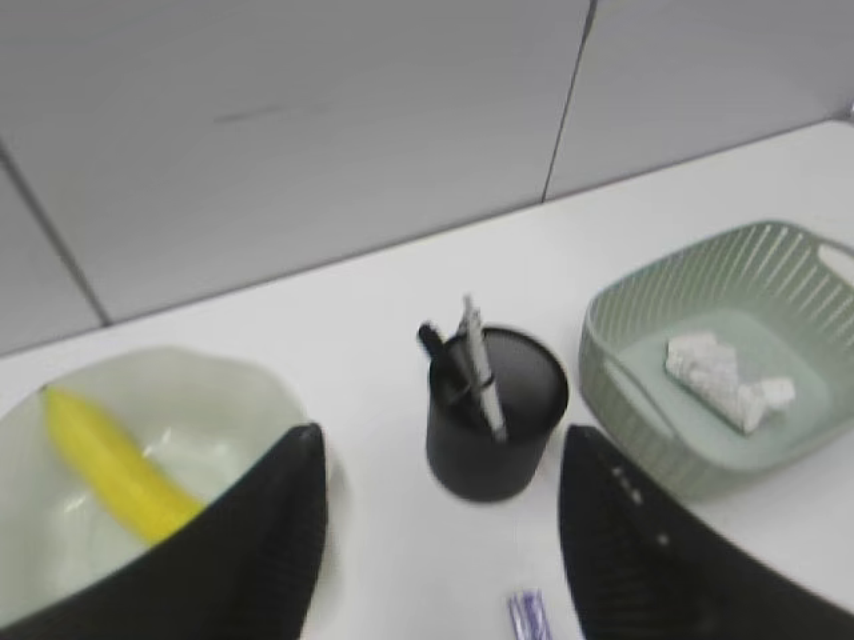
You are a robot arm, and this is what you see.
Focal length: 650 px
Q: Which way should I jog the tool to line it up with the pen holder at column 483, row 463, left or right?
A: Right.
Q: How far should I advance the hand so its fingertips are level with the pen holder at column 483, row 463 (meters)? Round it.
A: 0.21 m.
